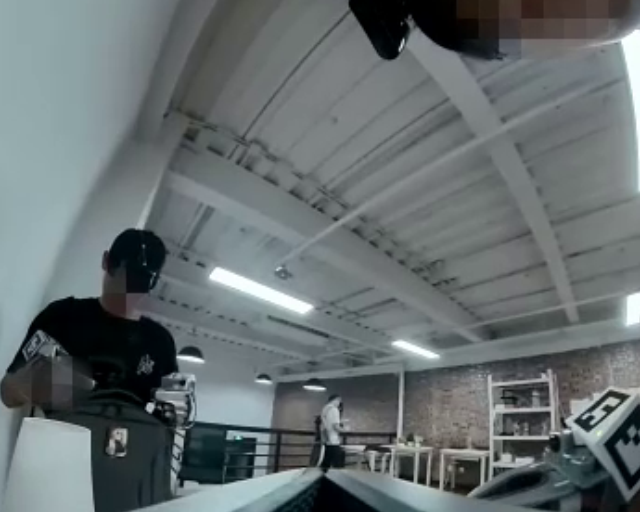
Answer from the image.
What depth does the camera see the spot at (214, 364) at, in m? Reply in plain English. Depth: 4.45m.
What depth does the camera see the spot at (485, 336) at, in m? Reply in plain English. Depth: 4.35m.
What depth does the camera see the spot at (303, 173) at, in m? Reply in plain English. Depth: 2.31m.
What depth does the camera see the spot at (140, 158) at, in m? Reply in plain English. Depth: 1.49m.
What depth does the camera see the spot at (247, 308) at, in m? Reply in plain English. Depth: 4.35m.
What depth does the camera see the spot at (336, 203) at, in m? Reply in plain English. Depth: 2.53m.
